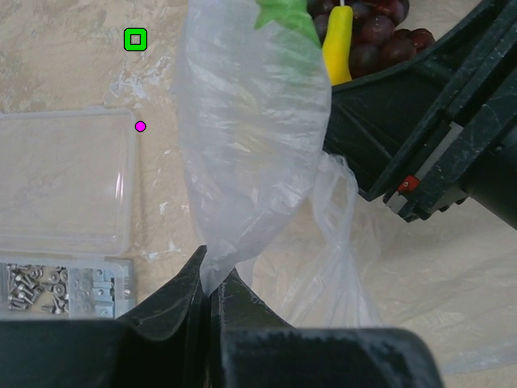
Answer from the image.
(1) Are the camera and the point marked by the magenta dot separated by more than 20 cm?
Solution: yep
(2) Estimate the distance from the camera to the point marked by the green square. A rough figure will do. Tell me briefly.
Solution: Looks like 32 cm.
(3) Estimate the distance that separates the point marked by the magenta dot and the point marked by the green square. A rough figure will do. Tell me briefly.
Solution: approx 8 cm
